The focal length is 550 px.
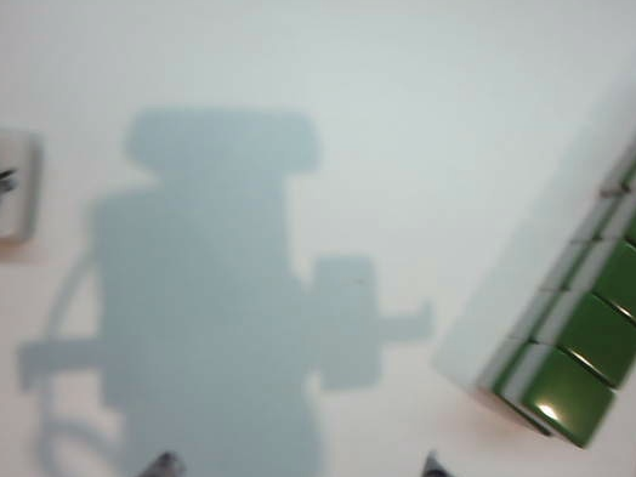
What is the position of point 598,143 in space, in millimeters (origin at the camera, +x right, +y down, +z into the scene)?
(169, -57, 326)

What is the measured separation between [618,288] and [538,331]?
0.147 ft

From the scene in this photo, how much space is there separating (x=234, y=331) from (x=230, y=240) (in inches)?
1.75

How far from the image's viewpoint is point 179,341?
0.26 metres

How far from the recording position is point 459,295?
29.9 cm

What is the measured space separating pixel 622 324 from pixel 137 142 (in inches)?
9.97

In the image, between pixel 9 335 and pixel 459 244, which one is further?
pixel 459 244

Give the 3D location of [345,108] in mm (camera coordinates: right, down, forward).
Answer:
(14, -68, 290)

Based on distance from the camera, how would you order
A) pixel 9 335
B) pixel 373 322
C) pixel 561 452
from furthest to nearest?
1. pixel 561 452
2. pixel 373 322
3. pixel 9 335

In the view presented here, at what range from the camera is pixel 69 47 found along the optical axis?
0.859 feet

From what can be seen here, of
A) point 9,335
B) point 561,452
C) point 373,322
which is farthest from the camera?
point 561,452

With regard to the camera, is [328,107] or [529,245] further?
[529,245]

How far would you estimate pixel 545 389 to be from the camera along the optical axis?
0.845 feet

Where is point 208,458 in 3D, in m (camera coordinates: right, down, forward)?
(-0.052, 0.105, 0.263)

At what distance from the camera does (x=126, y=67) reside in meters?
0.27

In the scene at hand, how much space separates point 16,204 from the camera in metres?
0.23

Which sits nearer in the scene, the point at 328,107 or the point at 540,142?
the point at 328,107

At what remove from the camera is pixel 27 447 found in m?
0.25

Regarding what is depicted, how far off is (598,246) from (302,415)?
17.9 cm

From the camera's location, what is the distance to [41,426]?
0.25 metres

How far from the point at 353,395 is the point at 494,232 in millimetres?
120

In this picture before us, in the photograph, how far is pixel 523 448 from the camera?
0.30 metres

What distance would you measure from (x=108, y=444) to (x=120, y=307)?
62 mm
